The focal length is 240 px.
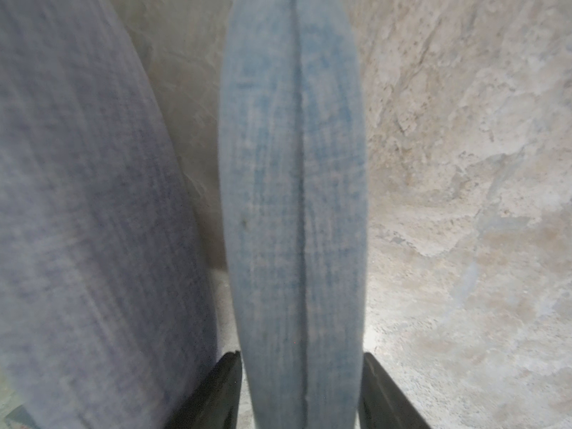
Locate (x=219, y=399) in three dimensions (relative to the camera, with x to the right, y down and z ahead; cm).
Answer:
(-2.0, 5.2, 7.1)

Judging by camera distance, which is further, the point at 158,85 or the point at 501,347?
the point at 501,347

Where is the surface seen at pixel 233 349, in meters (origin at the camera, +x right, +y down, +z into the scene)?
(-0.028, 0.069, 0.131)

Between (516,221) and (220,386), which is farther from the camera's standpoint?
(516,221)

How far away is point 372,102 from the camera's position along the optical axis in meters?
0.094

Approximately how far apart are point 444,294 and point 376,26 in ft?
0.387

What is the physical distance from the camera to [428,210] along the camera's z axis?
0.348ft

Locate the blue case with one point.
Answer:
(291, 186)

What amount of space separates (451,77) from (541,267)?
0.336 feet

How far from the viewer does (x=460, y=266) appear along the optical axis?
0.114 metres

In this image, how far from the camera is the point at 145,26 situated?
0.089 metres

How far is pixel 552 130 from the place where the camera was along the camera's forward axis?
0.094m

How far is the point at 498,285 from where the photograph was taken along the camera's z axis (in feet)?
0.382

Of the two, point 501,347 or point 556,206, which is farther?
point 501,347

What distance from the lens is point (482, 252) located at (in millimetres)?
111

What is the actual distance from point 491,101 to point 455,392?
0.514 ft

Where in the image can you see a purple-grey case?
[77, 222]

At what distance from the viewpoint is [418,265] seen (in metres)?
0.114

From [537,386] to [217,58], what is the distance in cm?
24.4
